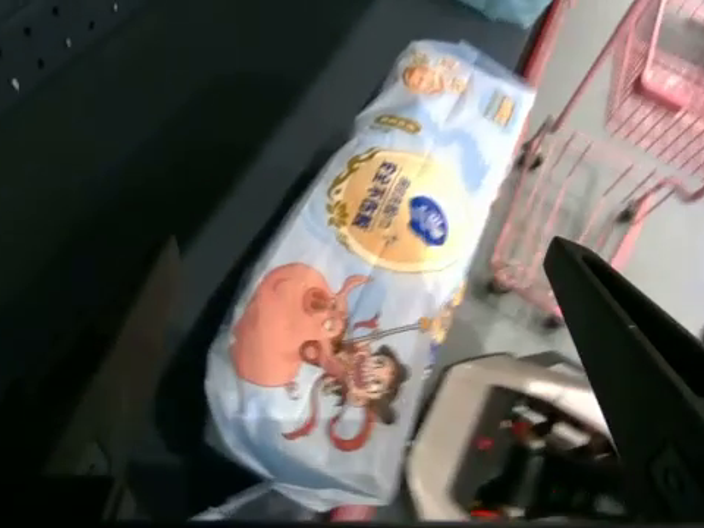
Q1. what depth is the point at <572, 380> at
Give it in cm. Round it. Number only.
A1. 105

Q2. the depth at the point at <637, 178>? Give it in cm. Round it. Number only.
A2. 157

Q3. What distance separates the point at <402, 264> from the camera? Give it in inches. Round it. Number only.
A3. 7

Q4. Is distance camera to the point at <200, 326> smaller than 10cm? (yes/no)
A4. no

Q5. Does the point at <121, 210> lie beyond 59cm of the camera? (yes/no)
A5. no

